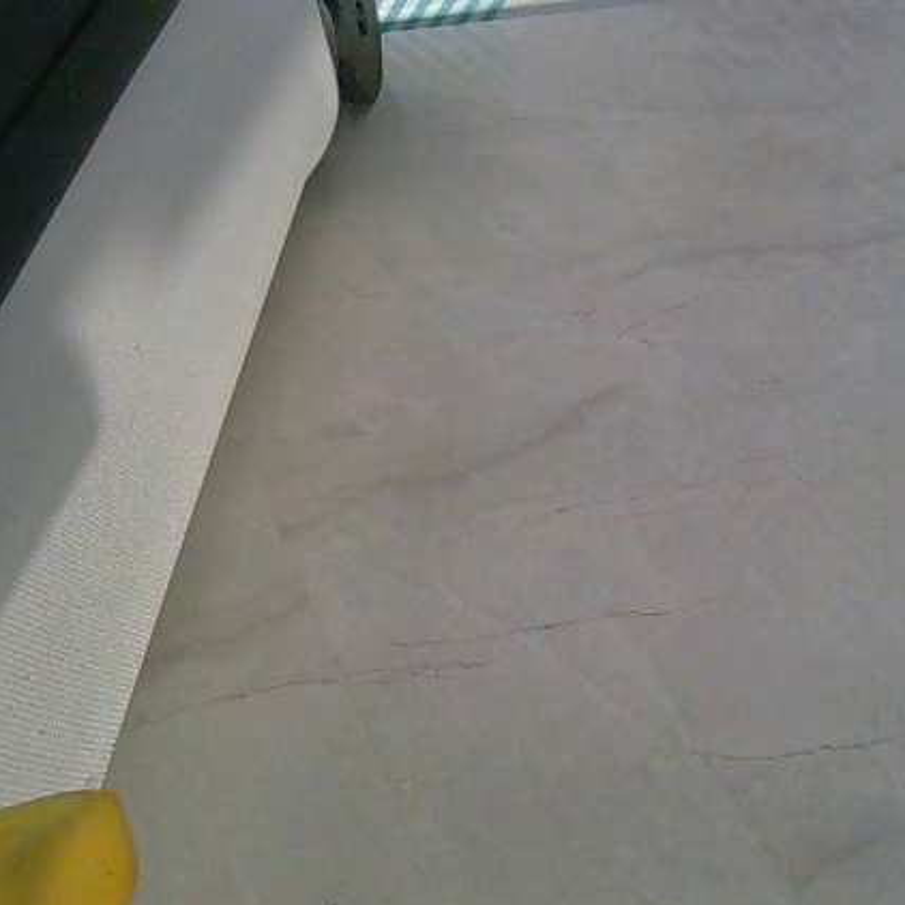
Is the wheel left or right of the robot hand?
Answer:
Left
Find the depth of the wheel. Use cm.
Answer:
31.1 cm
